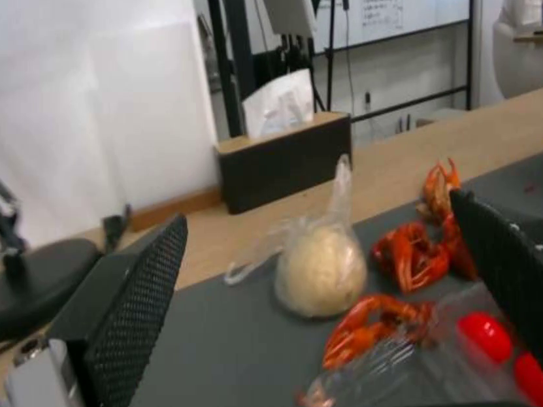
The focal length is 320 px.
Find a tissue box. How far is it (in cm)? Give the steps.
Position in the image: (263, 170)
Opposite edges: (221, 180), (351, 141)
Size in the image = √((351 - 221)² + (180 - 141)²) = 136 px
Real size ≈ 22.2 cm
Distance = focal length · real size / size in the image = 320 · 22.2 / 136 = 52.2 cm
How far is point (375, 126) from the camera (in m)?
3.015
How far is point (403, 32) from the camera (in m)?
2.644
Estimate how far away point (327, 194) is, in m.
0.507
